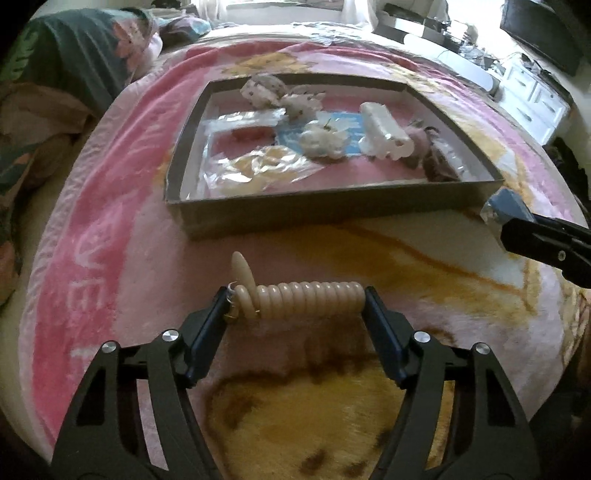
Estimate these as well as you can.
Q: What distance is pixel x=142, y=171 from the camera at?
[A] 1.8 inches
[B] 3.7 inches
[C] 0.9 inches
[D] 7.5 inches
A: [D] 7.5 inches
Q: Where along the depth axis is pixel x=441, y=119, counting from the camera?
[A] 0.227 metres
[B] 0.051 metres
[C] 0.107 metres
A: [A] 0.227 metres
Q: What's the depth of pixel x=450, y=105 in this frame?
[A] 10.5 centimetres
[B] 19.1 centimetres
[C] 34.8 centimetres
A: [C] 34.8 centimetres
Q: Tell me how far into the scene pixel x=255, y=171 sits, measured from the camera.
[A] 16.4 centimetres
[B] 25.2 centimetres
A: [A] 16.4 centimetres
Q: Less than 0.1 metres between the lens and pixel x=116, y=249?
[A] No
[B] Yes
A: [A] No
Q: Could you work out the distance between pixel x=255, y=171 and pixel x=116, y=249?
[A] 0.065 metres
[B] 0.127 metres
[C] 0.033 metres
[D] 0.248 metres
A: [B] 0.127 metres
